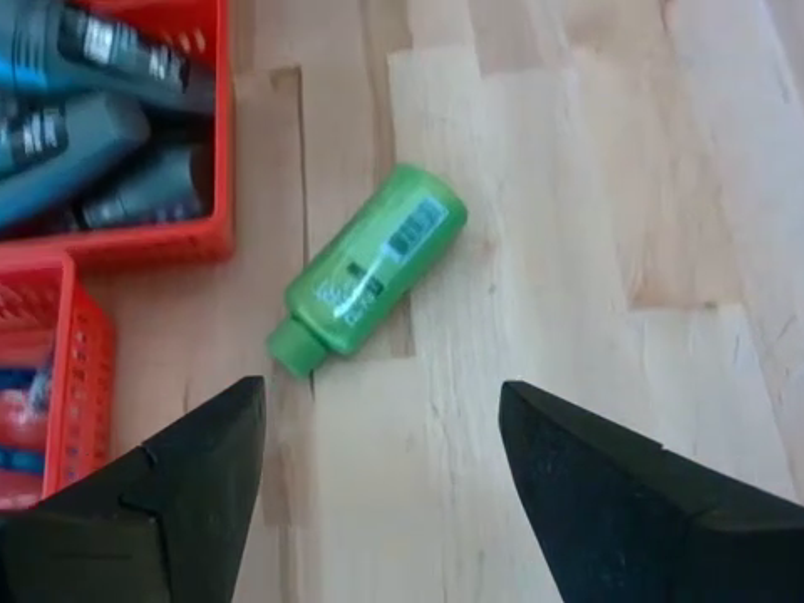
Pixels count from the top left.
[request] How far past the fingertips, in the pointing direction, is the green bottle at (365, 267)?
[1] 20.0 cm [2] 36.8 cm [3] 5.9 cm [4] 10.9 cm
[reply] 4
